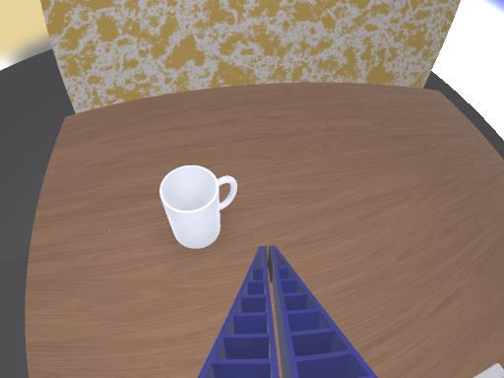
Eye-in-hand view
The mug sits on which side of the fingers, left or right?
Left.
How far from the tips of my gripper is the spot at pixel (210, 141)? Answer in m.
0.420 metres.
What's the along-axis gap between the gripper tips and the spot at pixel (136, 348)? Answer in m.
0.080 metres.
